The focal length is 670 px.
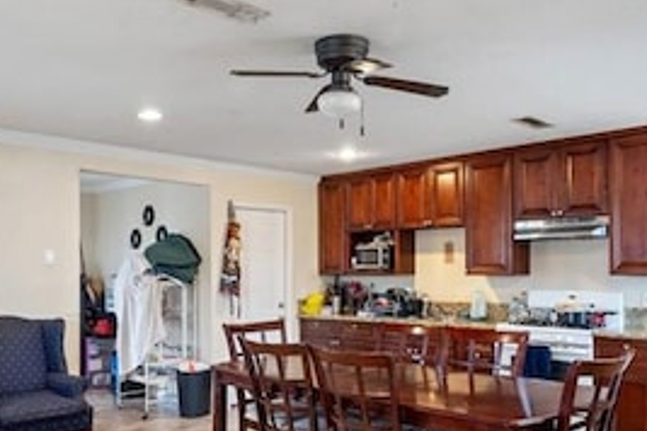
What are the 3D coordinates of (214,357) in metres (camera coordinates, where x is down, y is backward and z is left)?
(1.41, -6.36, 1.09)

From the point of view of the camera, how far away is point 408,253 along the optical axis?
6.81 metres

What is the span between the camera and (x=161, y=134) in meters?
5.07

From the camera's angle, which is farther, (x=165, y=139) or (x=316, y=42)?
(x=165, y=139)

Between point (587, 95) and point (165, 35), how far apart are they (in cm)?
255

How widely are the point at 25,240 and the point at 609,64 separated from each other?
400cm

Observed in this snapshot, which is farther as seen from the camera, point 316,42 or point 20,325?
point 20,325

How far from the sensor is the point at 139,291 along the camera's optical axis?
5812 mm

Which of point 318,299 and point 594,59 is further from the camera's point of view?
point 318,299

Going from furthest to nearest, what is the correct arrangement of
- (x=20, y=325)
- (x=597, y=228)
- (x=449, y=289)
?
(x=449, y=289) → (x=597, y=228) → (x=20, y=325)

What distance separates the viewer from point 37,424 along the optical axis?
12.9ft

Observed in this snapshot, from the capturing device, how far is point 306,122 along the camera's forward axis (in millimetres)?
4773

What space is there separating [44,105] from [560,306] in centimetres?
427

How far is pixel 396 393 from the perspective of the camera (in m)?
2.79

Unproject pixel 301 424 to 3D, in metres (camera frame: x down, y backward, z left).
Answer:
(1.22, -3.73, 0.13)

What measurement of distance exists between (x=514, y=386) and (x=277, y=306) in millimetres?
3920

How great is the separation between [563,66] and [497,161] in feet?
7.46

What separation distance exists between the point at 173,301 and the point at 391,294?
2231mm

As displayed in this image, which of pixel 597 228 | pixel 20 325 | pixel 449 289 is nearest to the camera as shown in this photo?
pixel 20 325

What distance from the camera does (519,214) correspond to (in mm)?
5752

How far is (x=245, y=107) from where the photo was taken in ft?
14.2

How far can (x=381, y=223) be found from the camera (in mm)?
6759

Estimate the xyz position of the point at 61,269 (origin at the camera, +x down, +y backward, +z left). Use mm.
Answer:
(442, -5072, 2063)
